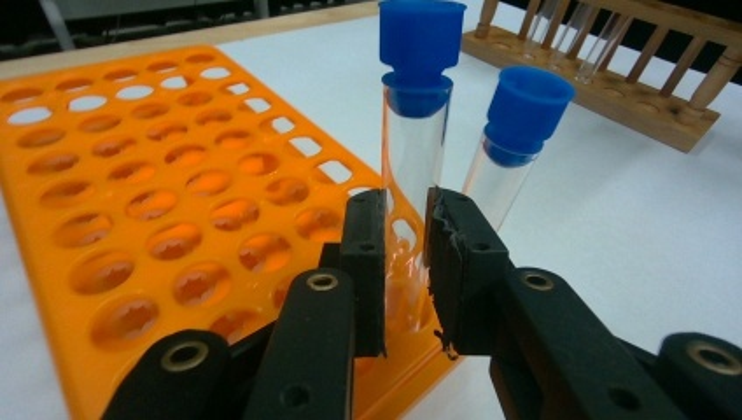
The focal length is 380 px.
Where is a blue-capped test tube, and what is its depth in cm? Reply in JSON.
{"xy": [534, 93], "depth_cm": 8.1}
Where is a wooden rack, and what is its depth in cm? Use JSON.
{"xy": [643, 107], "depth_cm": 32.7}
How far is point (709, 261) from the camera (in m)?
0.218
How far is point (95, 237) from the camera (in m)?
0.132
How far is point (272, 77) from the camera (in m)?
0.327
